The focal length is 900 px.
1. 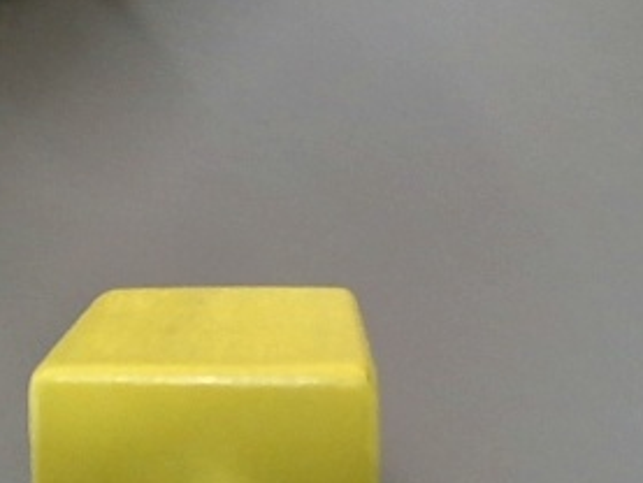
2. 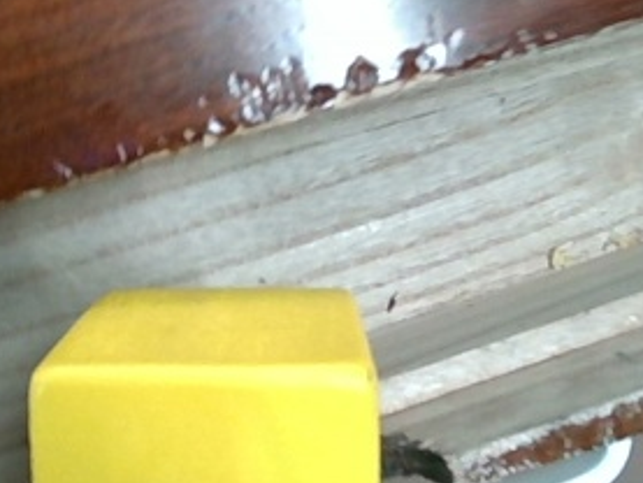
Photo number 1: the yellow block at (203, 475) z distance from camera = 0.13 m
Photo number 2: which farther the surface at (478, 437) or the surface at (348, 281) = The surface at (348, 281)
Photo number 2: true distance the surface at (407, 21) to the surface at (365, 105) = 0.09 m
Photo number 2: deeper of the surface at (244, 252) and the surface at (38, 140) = The surface at (244, 252)
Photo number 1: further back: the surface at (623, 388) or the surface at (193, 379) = The surface at (623, 388)
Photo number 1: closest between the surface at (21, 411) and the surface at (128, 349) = The surface at (128, 349)
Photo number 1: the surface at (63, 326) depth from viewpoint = 0.45 m
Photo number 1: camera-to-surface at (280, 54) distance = 0.43 m
